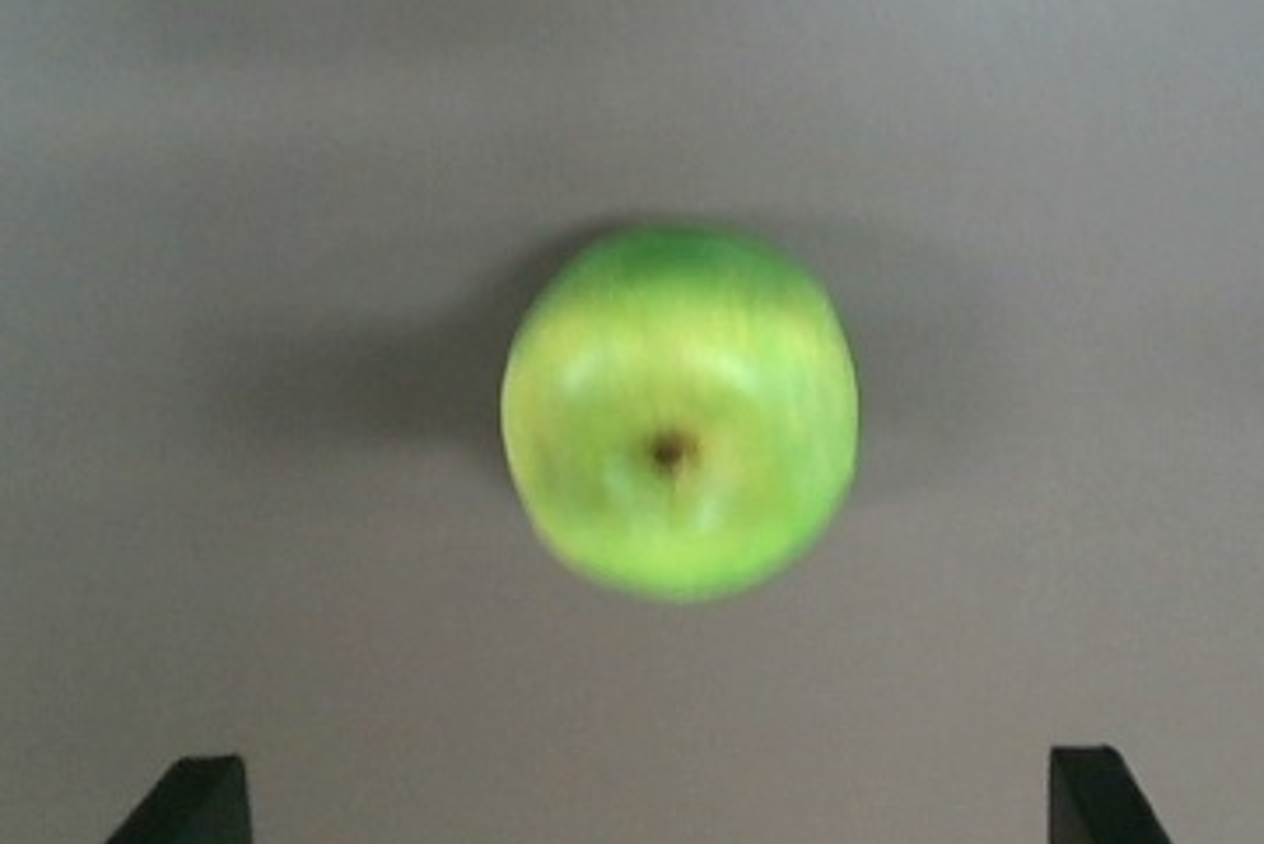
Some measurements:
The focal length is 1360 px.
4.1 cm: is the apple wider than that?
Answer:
yep
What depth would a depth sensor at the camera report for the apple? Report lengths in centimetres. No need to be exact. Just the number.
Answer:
28
